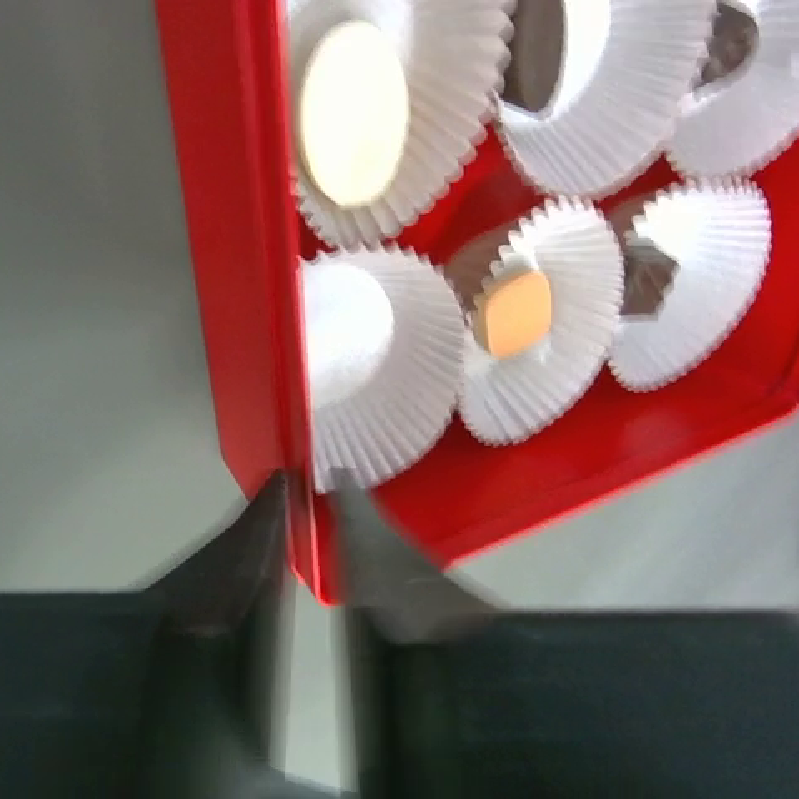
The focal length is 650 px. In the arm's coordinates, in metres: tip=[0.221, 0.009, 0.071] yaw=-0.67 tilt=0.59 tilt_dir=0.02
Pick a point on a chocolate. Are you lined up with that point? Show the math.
Chocolate: at (536, 49)
Going straight down, the gripper lands at: (310, 484)
Gap right in the picture ≈ 0.083 m
Gap up in the picture ≈ 0.087 m
Picture right, in the arm's axes = (cos(yaw), sin(yaw)) = (cos(-0.67), sin(-0.67)) = (0.784, -0.621)
Picture up, in the arm's axes = (-sin(yaw), cos(yaw)) = (0.621, 0.784)
Move = gap right × picture right + gap up × picture up = 0.083 × (0.784, -0.621) + 0.087 × (0.621, 0.784) = (0.119, 0.017) m
Goal = tip + move = (0.221, 0.009) + (0.119, 0.017) = (0.340, 0.026) m
Distance to move = √(0.119² + 0.017²) = 0.120 m
Lined up (within 0.02 m)? 0.120 ≥ 0.02, so no
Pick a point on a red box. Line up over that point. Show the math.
Red box: at (473, 495)
Going straight down, the gripper lands at: (310, 484)
Gap right in the picture ≈ 0.061 m
Gap up in the picture ≈ -0.033 m
Picture right, in the arm's axes = (cos(yaw), sin(yaw)) = (cos(-0.67), sin(-0.67)) = (0.784, -0.621)
Picture up, in the arm's axes = (-sin(yaw), cos(yaw)) = (0.621, 0.784)
Move = gap right × picture right + gap up × picture up = 0.061 × (0.784, -0.621) + (-0.033) × (0.621, 0.784) = (0.027, -0.064) m
Goal = tip + move = (0.221, 0.009) + (0.027, -0.064) = (0.248, -0.055) m
Distance to move = √(0.027² + (-0.064)²) = 0.069 m
Already lined up (within 0.02 m)? 0.069 ≥ 0.02, so no
